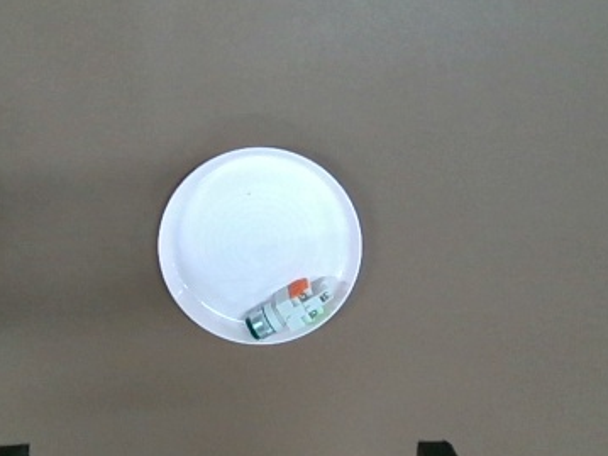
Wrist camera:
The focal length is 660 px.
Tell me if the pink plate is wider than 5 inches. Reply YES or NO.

YES

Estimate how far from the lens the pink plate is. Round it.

24 inches

